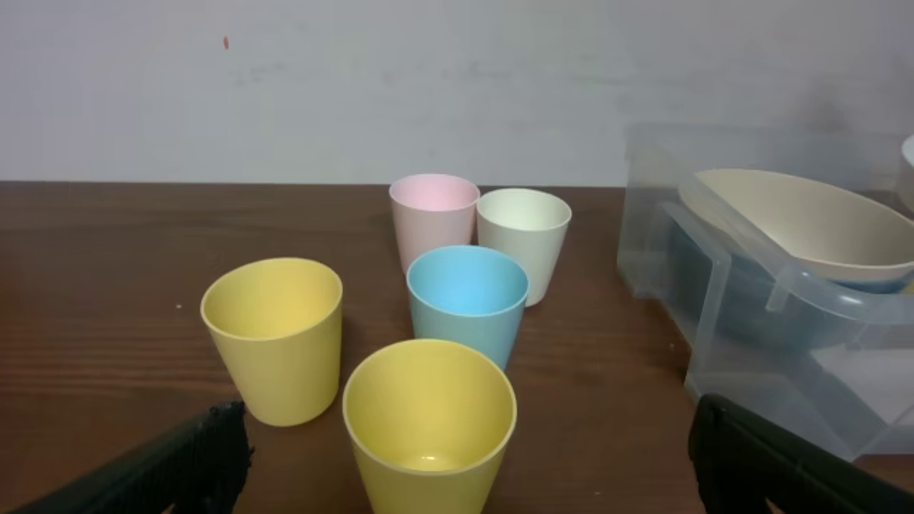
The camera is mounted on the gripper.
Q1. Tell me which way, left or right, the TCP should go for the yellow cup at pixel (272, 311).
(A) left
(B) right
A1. (A) left

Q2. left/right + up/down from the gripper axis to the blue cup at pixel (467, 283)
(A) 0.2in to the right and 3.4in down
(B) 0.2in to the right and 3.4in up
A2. (A) 0.2in to the right and 3.4in down

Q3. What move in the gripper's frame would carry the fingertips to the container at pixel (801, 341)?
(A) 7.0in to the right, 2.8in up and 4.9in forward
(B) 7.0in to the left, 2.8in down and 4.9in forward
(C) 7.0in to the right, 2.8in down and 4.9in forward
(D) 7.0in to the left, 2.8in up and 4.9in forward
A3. (C) 7.0in to the right, 2.8in down and 4.9in forward

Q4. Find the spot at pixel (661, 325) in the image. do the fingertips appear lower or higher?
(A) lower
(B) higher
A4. (A) lower

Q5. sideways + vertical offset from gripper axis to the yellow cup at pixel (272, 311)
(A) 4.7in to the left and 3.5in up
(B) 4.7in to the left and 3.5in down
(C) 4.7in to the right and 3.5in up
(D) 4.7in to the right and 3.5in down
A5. (B) 4.7in to the left and 3.5in down

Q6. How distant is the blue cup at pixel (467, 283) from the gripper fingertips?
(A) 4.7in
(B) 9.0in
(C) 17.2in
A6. (B) 9.0in

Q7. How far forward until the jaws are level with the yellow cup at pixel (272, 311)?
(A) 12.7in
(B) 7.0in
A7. (B) 7.0in

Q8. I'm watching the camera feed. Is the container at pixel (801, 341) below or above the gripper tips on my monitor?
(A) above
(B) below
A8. (A) above

